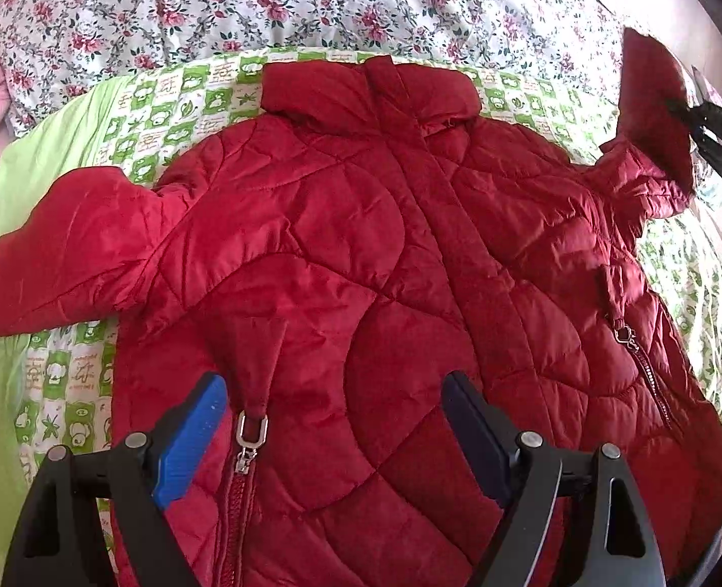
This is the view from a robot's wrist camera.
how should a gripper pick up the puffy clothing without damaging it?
pinch a fold of the fabric gently and lift slowly, keeping clear of the zippers so nothing snags.
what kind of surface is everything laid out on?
it looks like a bed covered with a green and white patterned sheet, with floral fabric along the top.
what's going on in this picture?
a red quilted jacket is spread out on patterned bedding, with a gripper's two fingers in the foreground and another black gripper by the sleeve at the right.
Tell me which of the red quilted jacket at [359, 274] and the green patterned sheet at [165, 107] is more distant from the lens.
the green patterned sheet
